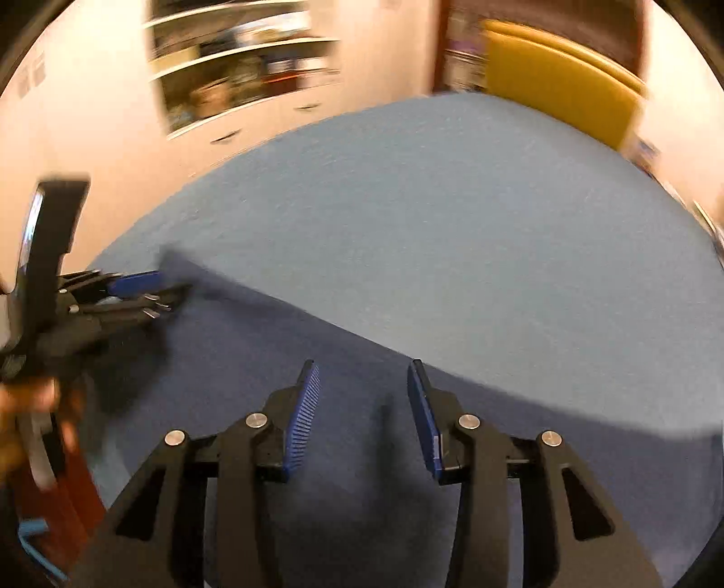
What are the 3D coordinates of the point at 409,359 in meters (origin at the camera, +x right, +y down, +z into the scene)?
(0.030, 0.039, 0.175)

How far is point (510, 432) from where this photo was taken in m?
0.142

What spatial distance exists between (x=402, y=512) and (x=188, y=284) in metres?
0.242

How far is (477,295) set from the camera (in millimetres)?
213

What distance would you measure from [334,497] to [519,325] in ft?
0.588

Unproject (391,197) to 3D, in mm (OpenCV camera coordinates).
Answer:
(31, -114, 298)

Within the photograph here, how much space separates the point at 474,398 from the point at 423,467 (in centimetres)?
5.5

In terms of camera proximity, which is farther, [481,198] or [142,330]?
[481,198]

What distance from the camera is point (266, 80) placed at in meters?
0.965

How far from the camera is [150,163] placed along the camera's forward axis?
0.776 meters

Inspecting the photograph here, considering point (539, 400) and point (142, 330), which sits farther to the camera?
point (142, 330)

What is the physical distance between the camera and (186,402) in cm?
14.9

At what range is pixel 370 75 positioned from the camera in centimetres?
139.9

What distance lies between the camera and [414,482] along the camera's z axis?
0.127m

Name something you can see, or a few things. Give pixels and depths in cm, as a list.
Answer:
- bed cover (452, 225): 26.8 cm
- pants (271, 362): 17.1 cm

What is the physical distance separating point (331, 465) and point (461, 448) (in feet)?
0.302

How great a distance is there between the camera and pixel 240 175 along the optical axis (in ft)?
1.136

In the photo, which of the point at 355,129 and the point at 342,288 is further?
the point at 355,129
